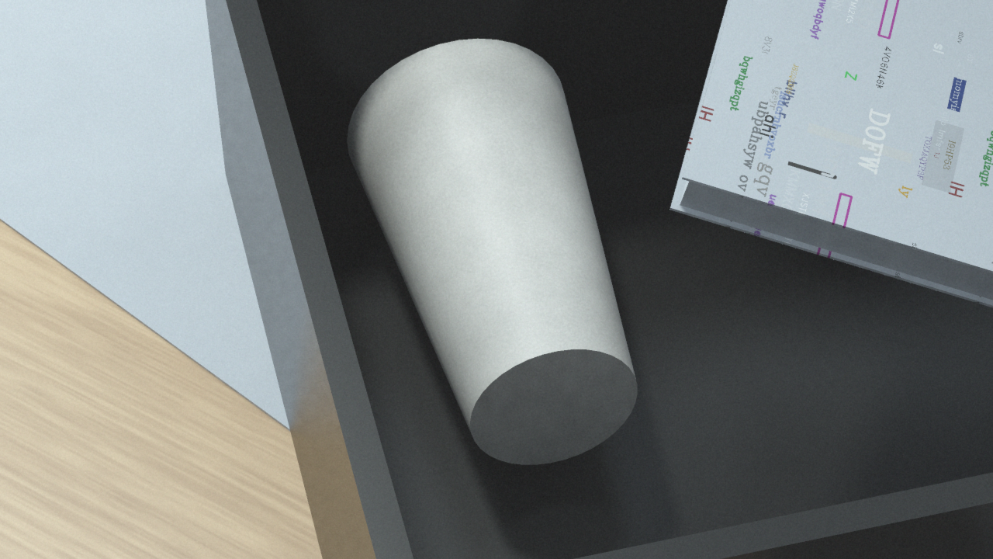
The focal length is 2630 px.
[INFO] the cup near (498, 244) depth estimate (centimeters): 70.2
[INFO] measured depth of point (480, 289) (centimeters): 69.7
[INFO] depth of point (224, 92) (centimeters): 74.7
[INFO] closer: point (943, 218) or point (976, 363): point (943, 218)
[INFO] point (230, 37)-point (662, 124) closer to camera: point (230, 37)
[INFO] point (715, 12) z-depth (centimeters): 79.8
